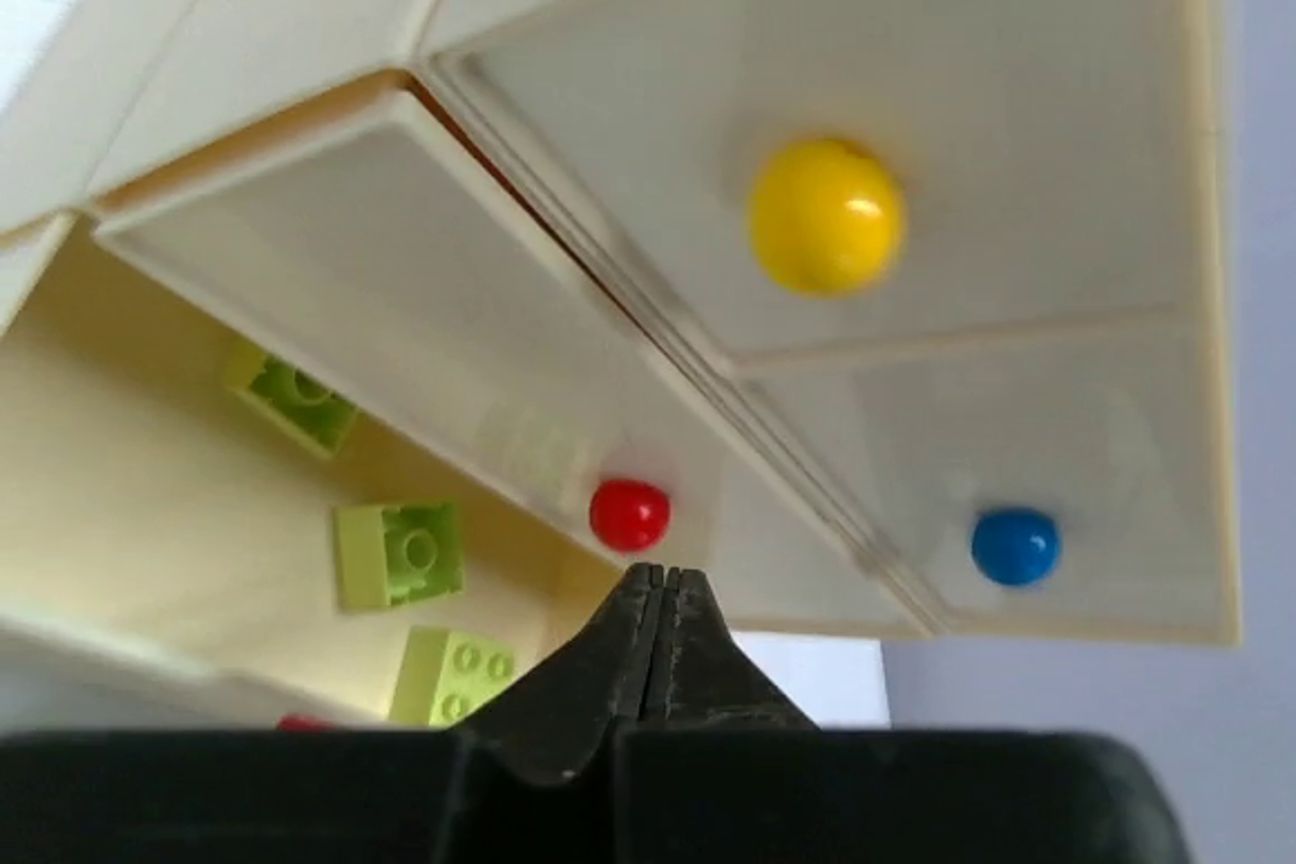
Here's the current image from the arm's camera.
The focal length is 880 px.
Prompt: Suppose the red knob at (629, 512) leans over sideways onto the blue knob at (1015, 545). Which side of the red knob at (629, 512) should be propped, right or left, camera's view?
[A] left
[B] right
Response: B

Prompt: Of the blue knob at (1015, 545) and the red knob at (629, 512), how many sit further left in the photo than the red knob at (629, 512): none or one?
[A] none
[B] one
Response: A

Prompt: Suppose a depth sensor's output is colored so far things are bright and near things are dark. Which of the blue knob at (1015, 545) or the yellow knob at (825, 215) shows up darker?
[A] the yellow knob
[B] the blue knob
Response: A

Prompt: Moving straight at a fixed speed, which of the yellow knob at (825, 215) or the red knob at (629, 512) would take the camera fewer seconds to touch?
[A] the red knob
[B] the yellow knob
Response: B

